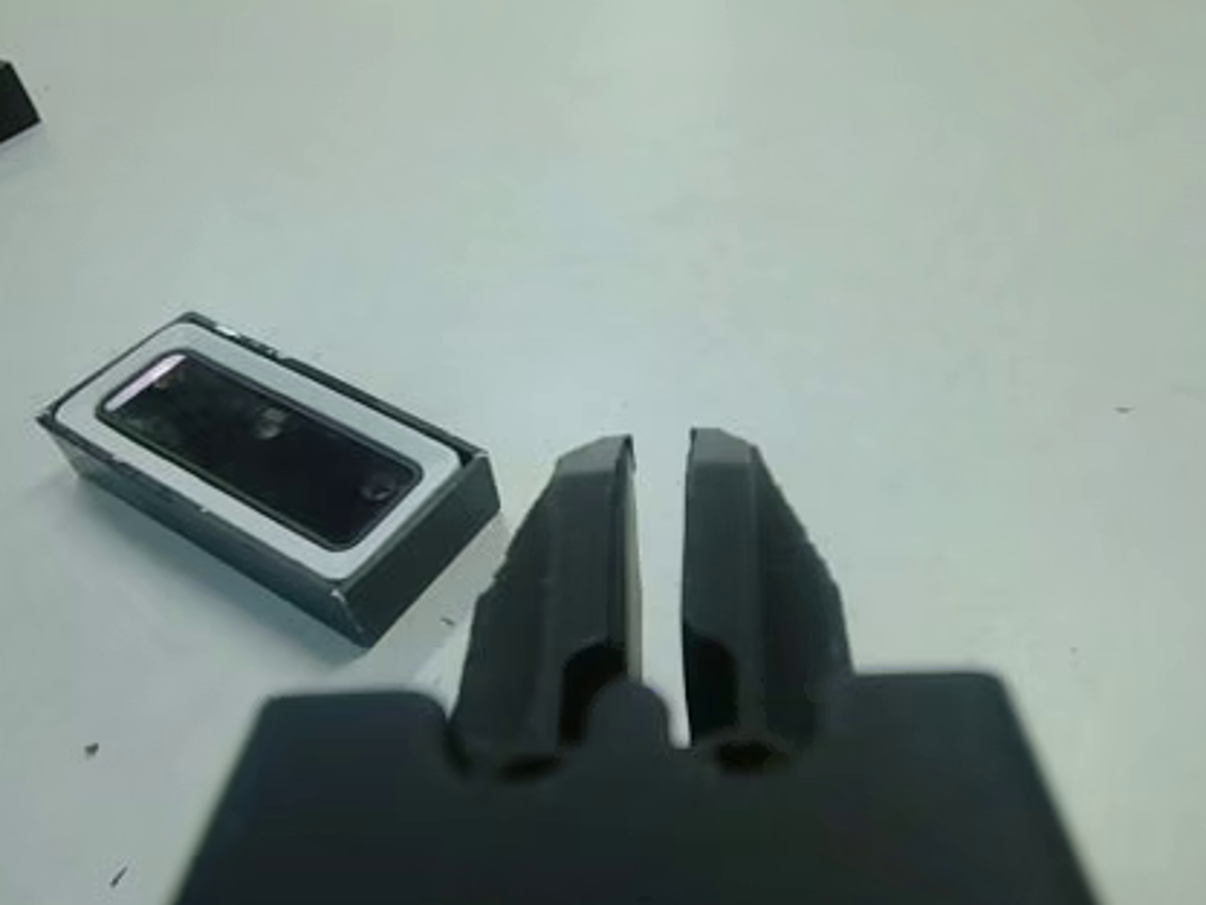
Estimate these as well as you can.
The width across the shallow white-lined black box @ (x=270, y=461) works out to 5.2 centimetres.
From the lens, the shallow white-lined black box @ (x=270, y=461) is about 20.6 centimetres away.
